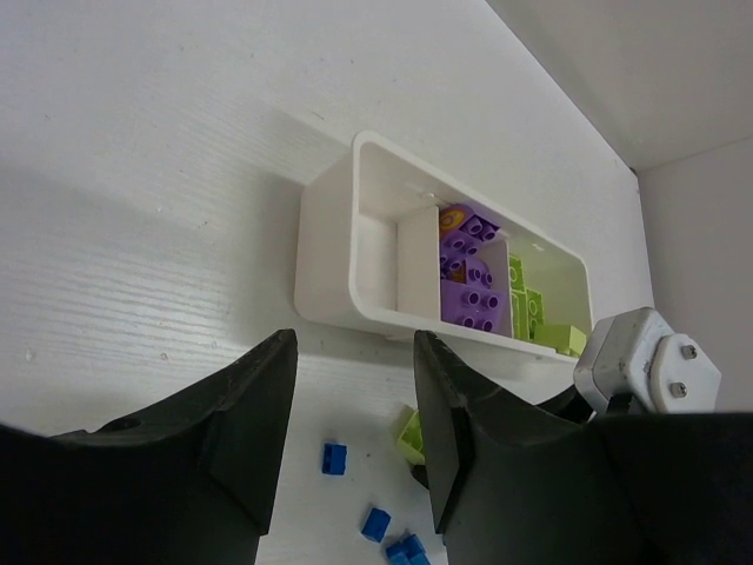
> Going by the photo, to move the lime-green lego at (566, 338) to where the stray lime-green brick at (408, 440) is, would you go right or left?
Left.
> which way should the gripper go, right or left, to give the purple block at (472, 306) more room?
Left.
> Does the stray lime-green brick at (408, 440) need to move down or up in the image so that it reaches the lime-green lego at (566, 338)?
Up.
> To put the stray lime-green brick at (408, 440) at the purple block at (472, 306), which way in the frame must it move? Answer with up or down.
Up.
